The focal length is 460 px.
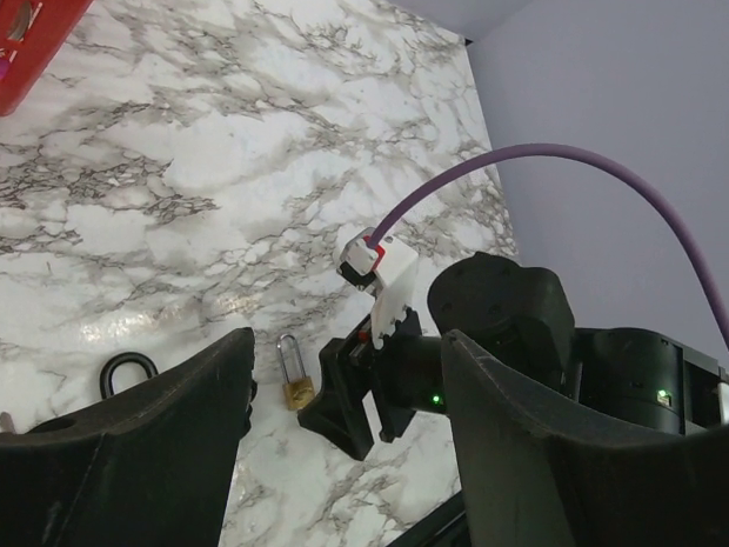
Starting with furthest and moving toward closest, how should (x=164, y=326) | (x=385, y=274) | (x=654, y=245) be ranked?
(x=654, y=245), (x=164, y=326), (x=385, y=274)

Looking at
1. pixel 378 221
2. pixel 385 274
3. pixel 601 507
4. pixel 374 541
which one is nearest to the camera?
pixel 601 507

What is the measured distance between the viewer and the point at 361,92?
620mm

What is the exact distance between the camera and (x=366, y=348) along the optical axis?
1.058 ft

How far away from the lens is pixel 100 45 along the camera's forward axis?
397 mm

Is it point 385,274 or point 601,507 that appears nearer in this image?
point 601,507

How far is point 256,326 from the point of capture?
0.438 meters

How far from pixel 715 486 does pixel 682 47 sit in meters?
0.826

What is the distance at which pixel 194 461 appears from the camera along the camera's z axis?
0.099m

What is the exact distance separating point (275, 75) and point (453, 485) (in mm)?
537

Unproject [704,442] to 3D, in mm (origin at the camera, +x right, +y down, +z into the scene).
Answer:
(29, 14, 38)

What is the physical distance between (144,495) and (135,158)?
15.04 inches

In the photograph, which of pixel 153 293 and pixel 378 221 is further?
pixel 378 221

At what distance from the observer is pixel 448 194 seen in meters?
0.705

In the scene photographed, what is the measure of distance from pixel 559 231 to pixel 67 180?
2.385 feet

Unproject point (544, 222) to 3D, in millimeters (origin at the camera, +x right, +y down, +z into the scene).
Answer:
(323, -90, 822)

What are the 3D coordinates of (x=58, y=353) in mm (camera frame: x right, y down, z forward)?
(-220, 57, 327)

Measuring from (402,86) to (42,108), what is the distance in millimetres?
476

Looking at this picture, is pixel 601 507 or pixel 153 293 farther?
pixel 153 293

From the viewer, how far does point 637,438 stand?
0.209ft

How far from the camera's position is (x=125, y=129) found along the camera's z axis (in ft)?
1.297

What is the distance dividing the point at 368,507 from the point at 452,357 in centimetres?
41.2

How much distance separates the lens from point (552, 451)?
62mm
